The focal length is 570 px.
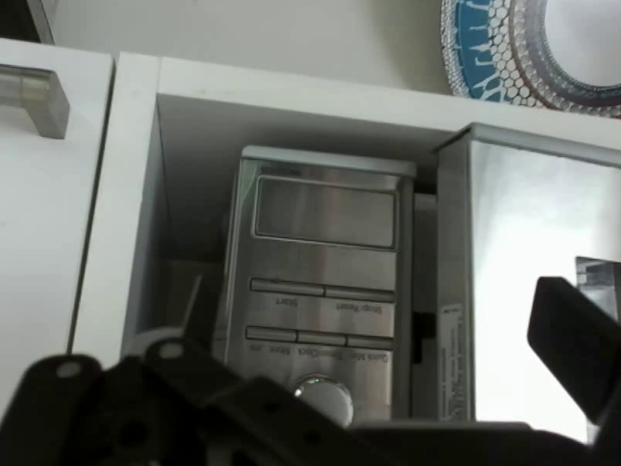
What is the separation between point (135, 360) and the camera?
115 mm

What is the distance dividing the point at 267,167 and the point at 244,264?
4.9 centimetres

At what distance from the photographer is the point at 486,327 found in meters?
0.211

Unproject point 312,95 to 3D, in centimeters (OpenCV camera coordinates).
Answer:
(0.1, -6.4, 26.6)

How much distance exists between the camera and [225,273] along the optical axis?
247mm

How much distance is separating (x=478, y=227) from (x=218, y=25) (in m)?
0.528

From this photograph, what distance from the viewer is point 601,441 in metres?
0.087

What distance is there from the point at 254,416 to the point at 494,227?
0.160 metres

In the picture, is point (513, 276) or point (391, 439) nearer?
point (391, 439)

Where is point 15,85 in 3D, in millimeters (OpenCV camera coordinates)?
(-113, -57, 210)

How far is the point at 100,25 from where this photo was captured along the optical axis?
0.638 m

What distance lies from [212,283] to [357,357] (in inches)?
4.55

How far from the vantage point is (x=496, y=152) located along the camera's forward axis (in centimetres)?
23.4

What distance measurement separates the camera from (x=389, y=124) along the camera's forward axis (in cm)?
27.3

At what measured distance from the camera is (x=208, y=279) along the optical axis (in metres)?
0.150

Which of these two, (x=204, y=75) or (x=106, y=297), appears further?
(x=204, y=75)

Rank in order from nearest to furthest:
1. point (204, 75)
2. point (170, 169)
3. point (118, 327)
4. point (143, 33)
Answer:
point (118, 327) → point (204, 75) → point (170, 169) → point (143, 33)
